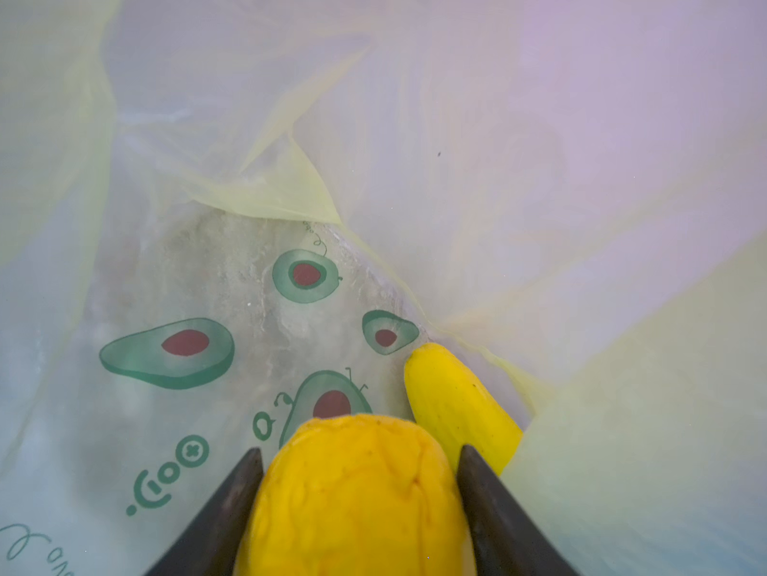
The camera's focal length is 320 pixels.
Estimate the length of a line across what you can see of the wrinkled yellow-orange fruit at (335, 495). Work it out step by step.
Actual span ≈ 4.7 cm
Endpoints: (257, 495), (459, 495)
Apparent span = 459 − 257 = 202 px
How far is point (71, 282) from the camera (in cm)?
19.3
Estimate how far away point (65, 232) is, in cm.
20.2
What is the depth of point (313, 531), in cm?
6.3
